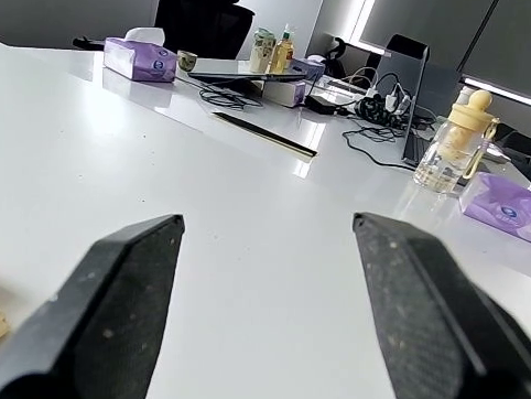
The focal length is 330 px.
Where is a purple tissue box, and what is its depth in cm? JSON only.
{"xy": [496, 201], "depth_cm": 56.2}
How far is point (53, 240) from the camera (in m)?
0.25
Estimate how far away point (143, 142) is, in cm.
44.2
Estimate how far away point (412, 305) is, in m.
0.07
